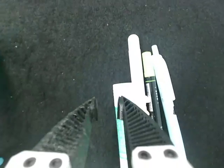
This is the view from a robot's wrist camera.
Can you tell how far the green-capped pen @ (148,73) is from the camera? Answer: 167 mm
Can you tell how far the white pen @ (134,67) is from the camera? Answer: 168 mm
Can you tell how far the spot at (186,32) is from the camera? Answer: 177 mm
Can you tell how far the spot at (20,155) is from the camera? Answer: 75 mm
